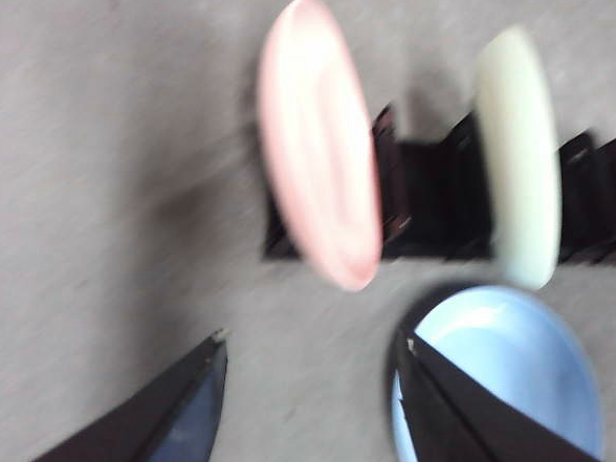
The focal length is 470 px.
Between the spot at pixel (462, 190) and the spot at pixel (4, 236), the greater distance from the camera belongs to the spot at pixel (462, 190).
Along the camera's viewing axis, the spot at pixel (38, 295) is 34 cm out.
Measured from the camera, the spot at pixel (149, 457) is 8 cm away.
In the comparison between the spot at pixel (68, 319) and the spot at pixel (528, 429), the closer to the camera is the spot at pixel (528, 429).
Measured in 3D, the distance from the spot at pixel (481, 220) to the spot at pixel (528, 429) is 34 cm.
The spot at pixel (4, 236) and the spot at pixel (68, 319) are 8 cm apart.
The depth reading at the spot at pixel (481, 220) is 39 cm.
